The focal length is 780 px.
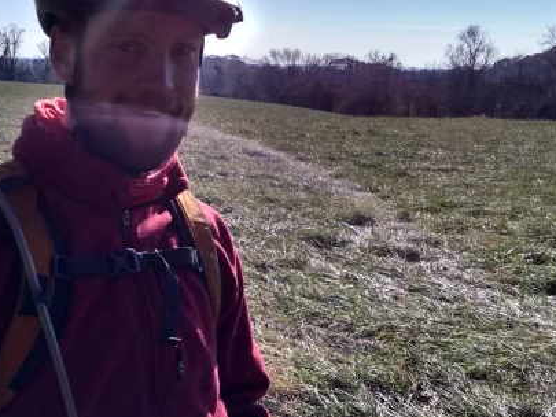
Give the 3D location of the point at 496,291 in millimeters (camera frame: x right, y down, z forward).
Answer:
(1745, 662, 6415)

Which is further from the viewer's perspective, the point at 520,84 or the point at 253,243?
the point at 520,84

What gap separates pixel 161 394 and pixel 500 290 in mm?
5349

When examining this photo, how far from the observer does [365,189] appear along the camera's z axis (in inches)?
464

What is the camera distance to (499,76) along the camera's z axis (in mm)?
48794

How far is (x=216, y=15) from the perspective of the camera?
1720mm

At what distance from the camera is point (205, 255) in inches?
69.3

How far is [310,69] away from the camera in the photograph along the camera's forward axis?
129ft

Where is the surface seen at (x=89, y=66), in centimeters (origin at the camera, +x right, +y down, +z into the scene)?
(-39, -30, 160)

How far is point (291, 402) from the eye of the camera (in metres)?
4.09

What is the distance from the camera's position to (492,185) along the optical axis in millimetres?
12347

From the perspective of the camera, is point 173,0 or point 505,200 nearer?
point 173,0

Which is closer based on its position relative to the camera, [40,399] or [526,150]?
[40,399]

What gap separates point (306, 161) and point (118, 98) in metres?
13.7

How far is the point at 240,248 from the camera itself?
7.28 meters

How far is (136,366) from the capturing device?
152 centimetres

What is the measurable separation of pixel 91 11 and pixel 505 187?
37.1 feet

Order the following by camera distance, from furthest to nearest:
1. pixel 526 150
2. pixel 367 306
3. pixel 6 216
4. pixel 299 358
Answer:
pixel 526 150
pixel 367 306
pixel 299 358
pixel 6 216

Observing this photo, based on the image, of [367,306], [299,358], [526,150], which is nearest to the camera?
[299,358]

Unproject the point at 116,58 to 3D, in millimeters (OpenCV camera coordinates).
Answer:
(-336, -311, 1597)

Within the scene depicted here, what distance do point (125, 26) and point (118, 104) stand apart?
0.16 metres

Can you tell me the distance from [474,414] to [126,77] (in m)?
3.10

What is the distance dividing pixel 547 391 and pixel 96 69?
3.59 m
